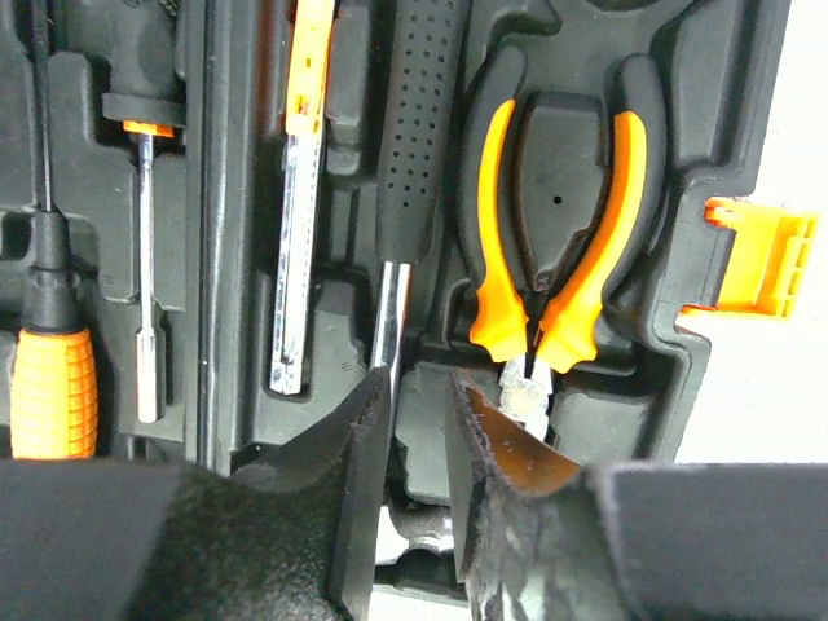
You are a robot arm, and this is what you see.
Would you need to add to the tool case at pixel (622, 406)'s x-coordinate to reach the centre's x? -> no
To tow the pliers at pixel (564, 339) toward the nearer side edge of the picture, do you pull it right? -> yes
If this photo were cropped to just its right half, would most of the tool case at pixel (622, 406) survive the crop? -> yes
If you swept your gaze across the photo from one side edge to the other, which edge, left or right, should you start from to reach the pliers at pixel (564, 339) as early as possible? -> right
